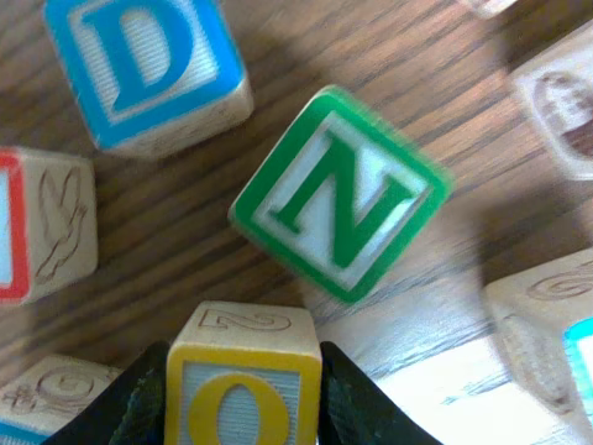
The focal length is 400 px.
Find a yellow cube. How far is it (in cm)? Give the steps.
Position in the image: (245, 351)
Edges: (167, 373), (320, 373)
Size in pixels = 320 - 167 = 153 px
Real size ≈ 2.9 cm
Distance = focal length · real size / size in pixels = 400 · 2.9 / 153 = 7.6 cm
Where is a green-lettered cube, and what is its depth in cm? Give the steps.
Position in the image: (344, 193)
Edges: (286, 263), (394, 131)
Size in pixels = √((394 - 286)² + (263 - 131)²) = 171 px
Real size ≈ 3.0 cm
Distance = focal length · real size / size in pixels = 400 · 3.0 / 171 = 7.0 cm
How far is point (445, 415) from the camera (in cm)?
10.3
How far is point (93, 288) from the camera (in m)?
0.109
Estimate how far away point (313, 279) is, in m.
0.073
